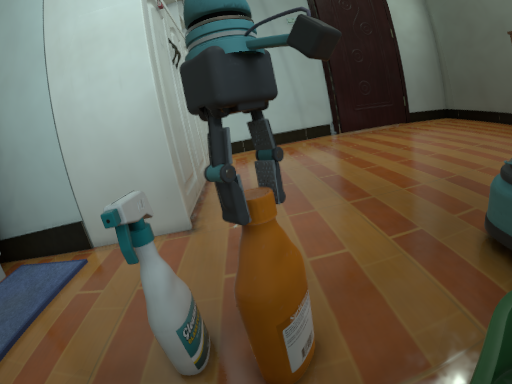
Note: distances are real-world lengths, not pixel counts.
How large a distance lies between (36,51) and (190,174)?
824mm

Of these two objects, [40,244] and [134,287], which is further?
[40,244]

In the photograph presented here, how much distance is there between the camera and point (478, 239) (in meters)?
0.43

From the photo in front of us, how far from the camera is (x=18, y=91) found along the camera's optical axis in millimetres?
653

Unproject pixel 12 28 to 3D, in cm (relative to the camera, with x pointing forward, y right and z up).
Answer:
(56.8, -98.5, 66.1)

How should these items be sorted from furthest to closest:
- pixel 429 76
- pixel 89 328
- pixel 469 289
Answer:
1. pixel 429 76
2. pixel 89 328
3. pixel 469 289

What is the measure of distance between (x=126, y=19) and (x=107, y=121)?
0.35 meters

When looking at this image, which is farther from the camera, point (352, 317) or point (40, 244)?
point (40, 244)

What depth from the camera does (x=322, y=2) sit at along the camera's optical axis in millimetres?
2022

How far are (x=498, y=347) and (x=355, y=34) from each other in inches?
108.74

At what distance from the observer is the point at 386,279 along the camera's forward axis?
42.7 cm

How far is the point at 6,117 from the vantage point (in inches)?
26.43

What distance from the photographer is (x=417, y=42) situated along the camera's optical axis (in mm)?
2239

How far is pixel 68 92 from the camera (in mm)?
689

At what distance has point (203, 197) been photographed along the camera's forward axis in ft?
3.99

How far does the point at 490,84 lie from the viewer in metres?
1.68

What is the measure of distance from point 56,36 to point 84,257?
0.81m

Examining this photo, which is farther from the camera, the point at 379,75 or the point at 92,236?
the point at 379,75

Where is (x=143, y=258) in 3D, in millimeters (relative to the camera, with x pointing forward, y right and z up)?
(289, -136, -81)

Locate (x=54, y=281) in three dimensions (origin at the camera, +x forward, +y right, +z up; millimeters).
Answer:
(614, -632, -281)

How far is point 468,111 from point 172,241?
3094 millimetres

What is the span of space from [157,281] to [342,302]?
0.30m

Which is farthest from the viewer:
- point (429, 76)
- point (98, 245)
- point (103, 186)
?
point (429, 76)
